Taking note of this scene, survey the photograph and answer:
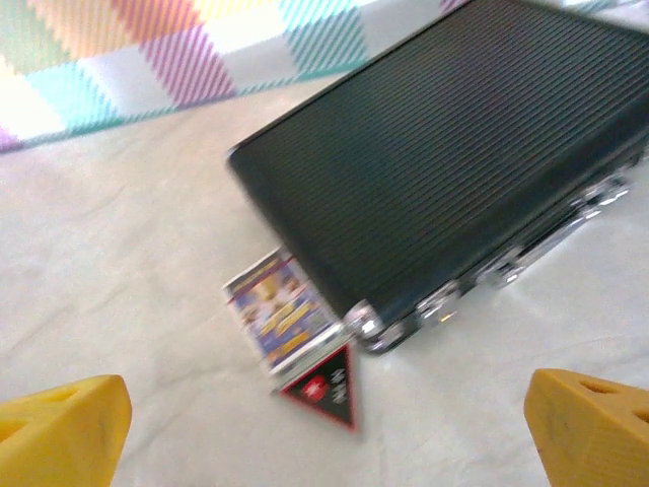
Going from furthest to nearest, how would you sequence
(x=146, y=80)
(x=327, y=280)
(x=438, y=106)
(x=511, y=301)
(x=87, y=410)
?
(x=146, y=80) > (x=438, y=106) > (x=511, y=301) > (x=327, y=280) > (x=87, y=410)

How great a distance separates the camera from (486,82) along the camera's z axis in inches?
11.58

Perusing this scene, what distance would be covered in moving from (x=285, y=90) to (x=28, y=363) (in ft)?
1.26

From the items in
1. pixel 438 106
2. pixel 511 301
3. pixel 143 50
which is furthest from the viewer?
pixel 143 50

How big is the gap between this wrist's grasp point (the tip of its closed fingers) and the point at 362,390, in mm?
182

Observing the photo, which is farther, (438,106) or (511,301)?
(438,106)

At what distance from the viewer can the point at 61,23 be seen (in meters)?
0.45

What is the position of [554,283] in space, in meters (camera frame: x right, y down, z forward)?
(0.160, 0.026, 0.270)

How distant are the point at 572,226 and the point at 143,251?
14.51 inches

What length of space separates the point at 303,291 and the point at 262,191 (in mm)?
80

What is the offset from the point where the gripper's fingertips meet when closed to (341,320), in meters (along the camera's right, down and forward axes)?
(0.011, 0.009, 0.142)

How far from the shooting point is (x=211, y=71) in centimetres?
49.8

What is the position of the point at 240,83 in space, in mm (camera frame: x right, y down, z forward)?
(-101, -207, 510)

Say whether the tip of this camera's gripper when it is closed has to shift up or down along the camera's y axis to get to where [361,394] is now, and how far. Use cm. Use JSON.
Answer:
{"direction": "down", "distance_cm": 6.3}

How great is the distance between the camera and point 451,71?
312 mm

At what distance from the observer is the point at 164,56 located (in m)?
0.48

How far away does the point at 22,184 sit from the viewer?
51.7 cm

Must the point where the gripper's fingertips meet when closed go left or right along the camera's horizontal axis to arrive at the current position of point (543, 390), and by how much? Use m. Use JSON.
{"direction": "right", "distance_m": 0.048}

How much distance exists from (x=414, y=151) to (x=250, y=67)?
0.31 m

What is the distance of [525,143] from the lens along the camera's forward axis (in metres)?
0.26

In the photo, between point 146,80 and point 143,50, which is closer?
point 143,50

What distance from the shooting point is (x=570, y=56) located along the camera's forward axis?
11.27 inches

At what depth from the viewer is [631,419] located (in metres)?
0.07

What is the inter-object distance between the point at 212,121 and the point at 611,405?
48.1 centimetres

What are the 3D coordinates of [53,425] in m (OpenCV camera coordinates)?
(-0.047, 0.032, 0.070)

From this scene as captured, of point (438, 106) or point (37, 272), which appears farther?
point (37, 272)

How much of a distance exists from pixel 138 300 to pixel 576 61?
1.307 feet
